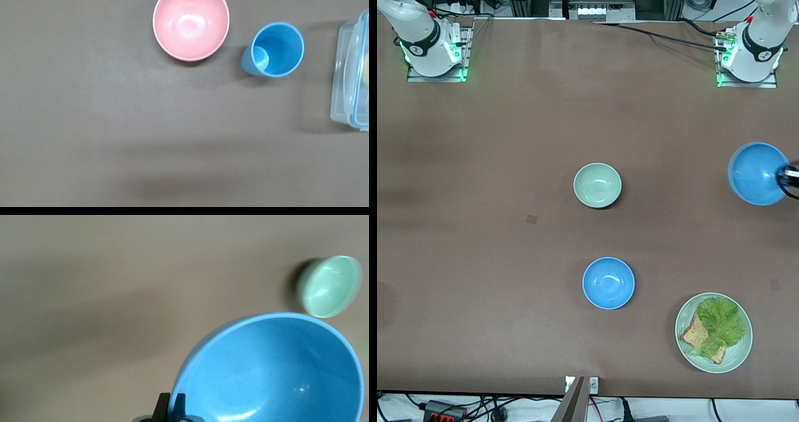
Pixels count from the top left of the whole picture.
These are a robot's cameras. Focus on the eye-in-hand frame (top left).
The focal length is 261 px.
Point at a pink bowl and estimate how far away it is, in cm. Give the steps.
Position in the image: (191, 19)
Edges: (152, 20), (229, 20)
Size in the image = 229 − 152 = 77 px
True size ≈ 13.5 cm
Distance = focal length × true size / size in the image = 261 × 13.5 / 77 = 45.8 cm
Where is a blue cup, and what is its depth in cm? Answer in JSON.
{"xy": [275, 50], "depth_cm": 47.6}
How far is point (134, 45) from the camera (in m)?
0.518
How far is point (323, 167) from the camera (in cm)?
54.0
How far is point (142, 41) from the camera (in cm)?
51.6
